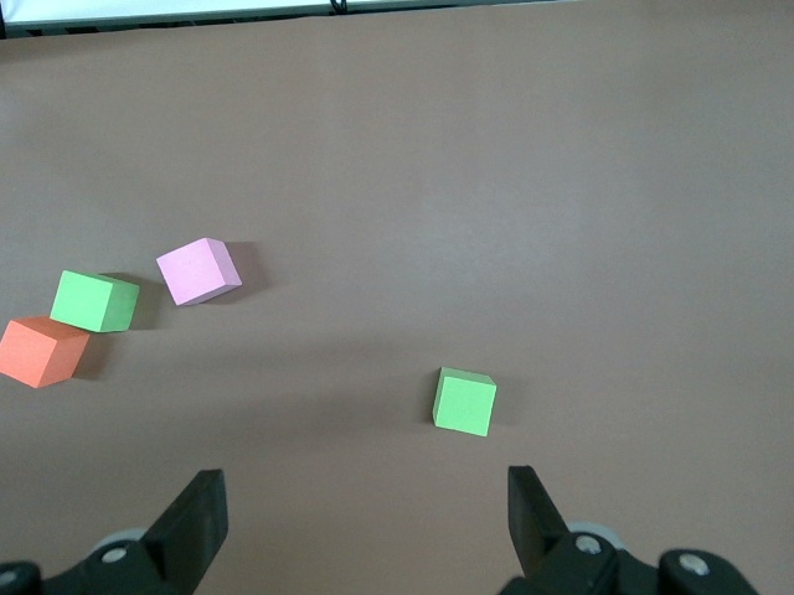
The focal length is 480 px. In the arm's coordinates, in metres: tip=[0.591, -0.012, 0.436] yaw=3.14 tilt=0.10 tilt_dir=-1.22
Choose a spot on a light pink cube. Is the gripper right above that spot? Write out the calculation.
Light pink cube: at (200, 272)
Spot straight below the gripper: (401, 340)
Gap right in the picture: about -0.224 m
Gap up in the picture: about 0.087 m
Picture right, in the arm's axes = (cos(yaw), sin(yaw)) = (cos(3.14), sin(3.14)) = (-1.000, 0.002)
Picture up, in the arm's axes = (-sin(yaw), cos(yaw)) = (-0.002, -1.000)
Move = gap right * picture right + gap up * picture up = -0.224 * (-1.000, 0.002) + 0.087 * (-0.002, -1.000) = (0.224, -0.087) m
New position = tip + move = (0.591, -0.012) + (0.224, -0.087) = (0.815, -0.099) m
Distance to move = sqrt(0.224^2 + (-0.087)^2) = 0.240 m
Lined up (within 0.02 m)? 0.240 >= 0.02, so no
